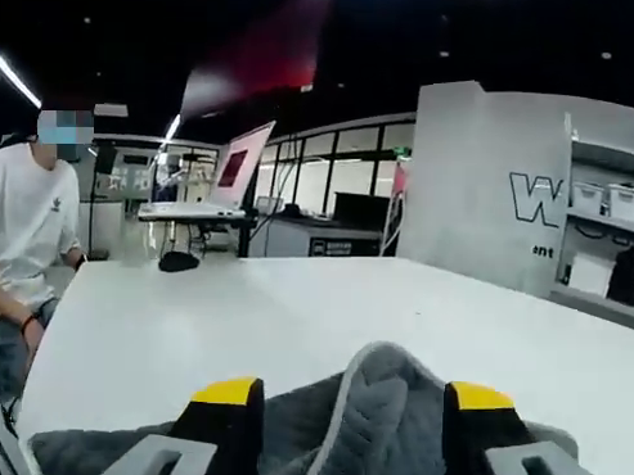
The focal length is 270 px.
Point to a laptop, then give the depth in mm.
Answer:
(221, 177), 836 mm

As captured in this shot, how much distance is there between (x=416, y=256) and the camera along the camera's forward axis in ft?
8.749

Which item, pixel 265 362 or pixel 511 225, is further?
pixel 511 225

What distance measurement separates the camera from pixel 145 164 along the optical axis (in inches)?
196.63

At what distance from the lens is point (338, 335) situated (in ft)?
1.178

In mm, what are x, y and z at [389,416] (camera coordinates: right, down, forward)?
(48, 124, 154)

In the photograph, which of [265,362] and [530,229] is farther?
[530,229]

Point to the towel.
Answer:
(369, 453)

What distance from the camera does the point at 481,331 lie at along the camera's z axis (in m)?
0.405

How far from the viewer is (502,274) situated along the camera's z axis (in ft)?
3.083

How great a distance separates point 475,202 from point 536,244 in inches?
29.33

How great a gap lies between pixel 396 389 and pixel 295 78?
0.622 meters

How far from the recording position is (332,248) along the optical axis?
2.550 m

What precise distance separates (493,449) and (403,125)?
4100 millimetres

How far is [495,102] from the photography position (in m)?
2.176

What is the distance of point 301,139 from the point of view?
530.9cm

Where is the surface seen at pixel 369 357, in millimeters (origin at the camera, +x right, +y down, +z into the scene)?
(46, 107, 222)

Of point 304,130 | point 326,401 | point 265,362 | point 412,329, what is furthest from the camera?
point 304,130

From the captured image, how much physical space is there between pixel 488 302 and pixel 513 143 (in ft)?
7.777
